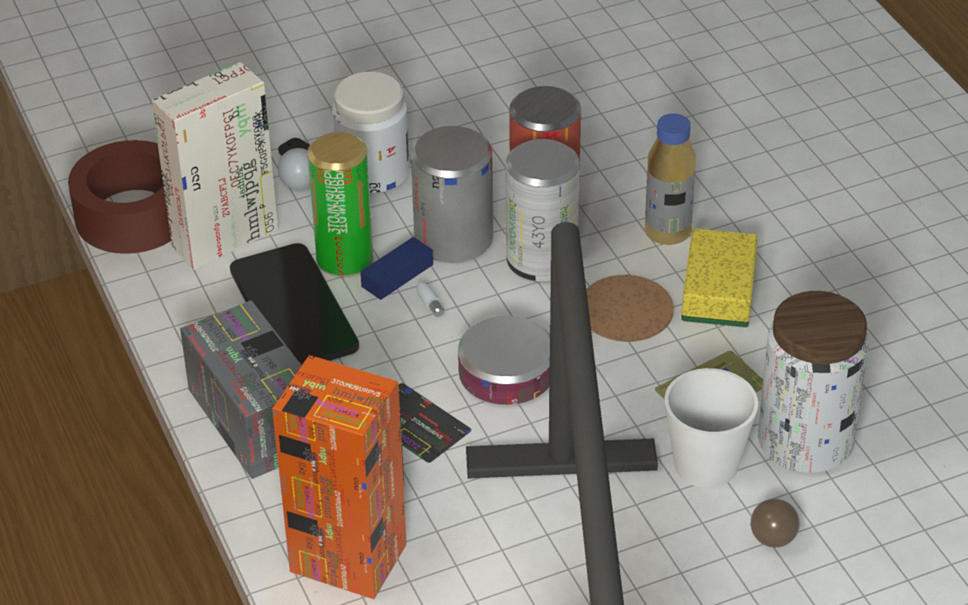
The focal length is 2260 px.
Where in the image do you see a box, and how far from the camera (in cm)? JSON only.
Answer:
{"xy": [240, 380], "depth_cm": 187.9}

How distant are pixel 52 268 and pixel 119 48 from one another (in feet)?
2.663

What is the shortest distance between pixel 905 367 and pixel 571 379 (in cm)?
49.2

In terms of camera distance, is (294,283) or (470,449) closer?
(470,449)

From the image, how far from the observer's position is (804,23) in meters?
2.371

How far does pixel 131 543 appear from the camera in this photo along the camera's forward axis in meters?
2.758

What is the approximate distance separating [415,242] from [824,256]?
0.380m

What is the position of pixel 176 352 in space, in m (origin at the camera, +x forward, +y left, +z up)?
(2.014, 0.274, -0.044)

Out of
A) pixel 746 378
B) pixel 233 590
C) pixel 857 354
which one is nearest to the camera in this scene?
pixel 857 354

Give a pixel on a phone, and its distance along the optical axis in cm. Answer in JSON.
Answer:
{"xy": [296, 302], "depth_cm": 204.9}

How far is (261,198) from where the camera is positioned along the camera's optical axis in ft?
6.879

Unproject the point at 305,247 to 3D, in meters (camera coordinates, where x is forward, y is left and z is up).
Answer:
(2.104, 0.166, 0.051)

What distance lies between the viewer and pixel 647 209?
6.899ft

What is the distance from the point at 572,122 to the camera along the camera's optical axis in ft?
6.759

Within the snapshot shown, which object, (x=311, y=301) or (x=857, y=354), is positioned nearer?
(x=857, y=354)

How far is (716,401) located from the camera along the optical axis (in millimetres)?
1897

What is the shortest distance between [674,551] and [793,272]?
0.362m

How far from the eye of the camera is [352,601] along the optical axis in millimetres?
1801

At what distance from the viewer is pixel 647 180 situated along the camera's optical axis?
2083 millimetres
